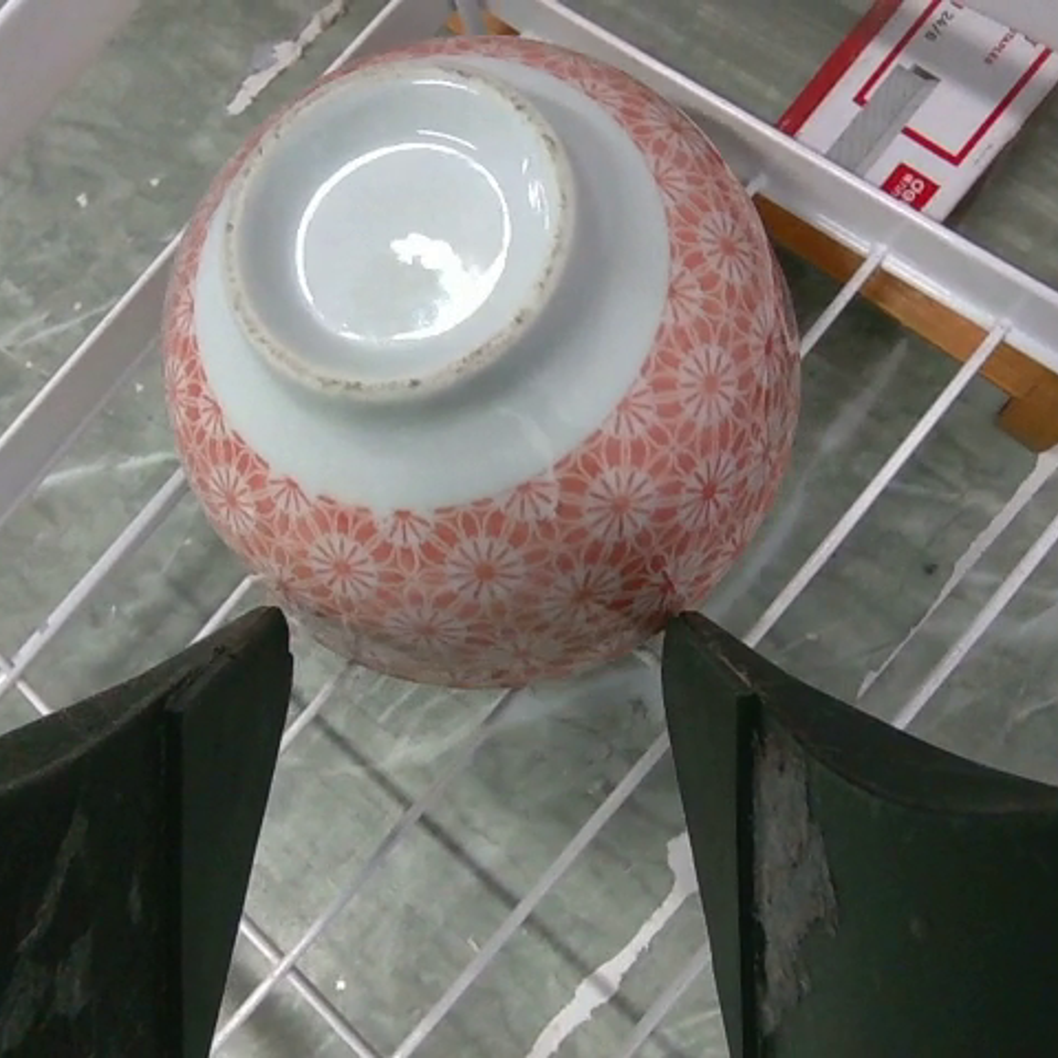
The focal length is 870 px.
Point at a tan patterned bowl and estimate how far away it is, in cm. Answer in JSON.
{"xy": [483, 362], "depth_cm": 10.6}
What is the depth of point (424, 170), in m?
0.11
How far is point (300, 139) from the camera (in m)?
0.12
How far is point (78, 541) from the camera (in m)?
0.23
